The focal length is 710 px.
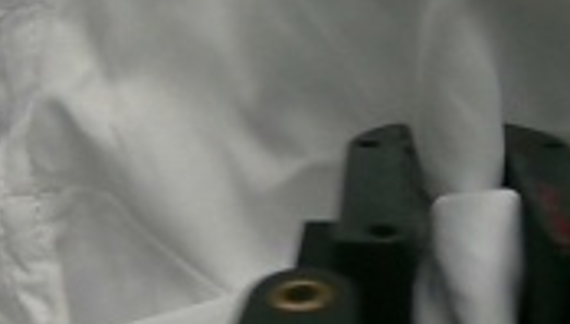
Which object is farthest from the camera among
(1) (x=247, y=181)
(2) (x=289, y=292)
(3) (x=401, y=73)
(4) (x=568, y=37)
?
(1) (x=247, y=181)

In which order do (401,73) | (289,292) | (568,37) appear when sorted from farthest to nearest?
1. (401,73)
2. (568,37)
3. (289,292)

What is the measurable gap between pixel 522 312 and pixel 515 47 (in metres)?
0.05

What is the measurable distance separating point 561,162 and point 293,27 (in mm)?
79

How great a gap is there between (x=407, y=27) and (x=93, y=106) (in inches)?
3.75

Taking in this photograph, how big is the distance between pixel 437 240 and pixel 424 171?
24mm

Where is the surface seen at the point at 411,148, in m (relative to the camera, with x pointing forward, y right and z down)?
(0.117, 0.021, -0.002)

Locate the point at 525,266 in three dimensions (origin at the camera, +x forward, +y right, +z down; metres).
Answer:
(0.085, 0.030, 0.013)

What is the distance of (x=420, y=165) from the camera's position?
114 millimetres

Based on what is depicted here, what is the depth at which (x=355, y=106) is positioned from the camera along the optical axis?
150 mm

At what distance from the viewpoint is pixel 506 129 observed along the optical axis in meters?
0.12

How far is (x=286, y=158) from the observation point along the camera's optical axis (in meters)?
0.17

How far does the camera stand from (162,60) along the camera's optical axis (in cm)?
18.4

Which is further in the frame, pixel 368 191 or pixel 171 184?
pixel 171 184

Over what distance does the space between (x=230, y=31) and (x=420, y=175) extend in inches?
3.02

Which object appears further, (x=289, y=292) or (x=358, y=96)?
(x=358, y=96)

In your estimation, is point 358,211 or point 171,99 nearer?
point 358,211

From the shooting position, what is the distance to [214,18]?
0.17 meters

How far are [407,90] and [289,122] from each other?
1.49 inches

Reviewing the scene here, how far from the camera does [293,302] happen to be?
7.5 centimetres

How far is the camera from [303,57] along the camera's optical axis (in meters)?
0.16

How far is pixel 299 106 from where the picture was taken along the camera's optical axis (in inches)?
6.39

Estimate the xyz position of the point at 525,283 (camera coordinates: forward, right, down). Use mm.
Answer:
(85, 30, 15)
